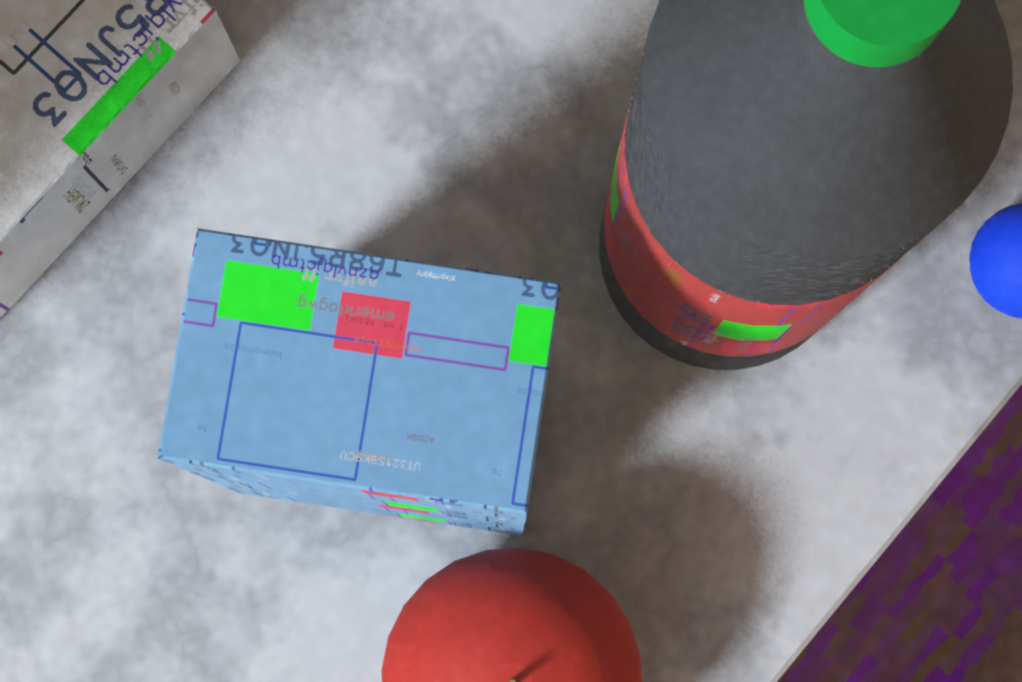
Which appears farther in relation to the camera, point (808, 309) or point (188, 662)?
point (188, 662)

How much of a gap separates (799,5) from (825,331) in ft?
0.975

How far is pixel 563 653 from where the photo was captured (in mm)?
624

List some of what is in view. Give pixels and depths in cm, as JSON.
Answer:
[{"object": "box", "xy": [360, 381], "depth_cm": 54.1}]

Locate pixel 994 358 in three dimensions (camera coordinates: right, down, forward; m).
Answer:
(0.168, 0.006, 0.712)

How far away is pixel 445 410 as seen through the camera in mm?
540

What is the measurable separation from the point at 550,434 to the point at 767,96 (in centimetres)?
27.8

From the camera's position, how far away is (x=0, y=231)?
2.141ft

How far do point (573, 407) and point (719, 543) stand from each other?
6.9 centimetres

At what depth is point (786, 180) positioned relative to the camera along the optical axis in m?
0.461

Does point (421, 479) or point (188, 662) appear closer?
point (421, 479)

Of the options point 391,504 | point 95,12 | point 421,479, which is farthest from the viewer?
point 95,12

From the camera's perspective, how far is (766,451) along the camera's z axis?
70.7 cm

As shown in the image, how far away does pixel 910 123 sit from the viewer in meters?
0.446

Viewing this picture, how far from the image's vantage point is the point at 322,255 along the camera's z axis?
0.545 meters

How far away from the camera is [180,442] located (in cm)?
53.9

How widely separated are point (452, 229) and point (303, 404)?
189 millimetres

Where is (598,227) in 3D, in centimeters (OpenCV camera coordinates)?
(3.1, -4.0, 71.7)
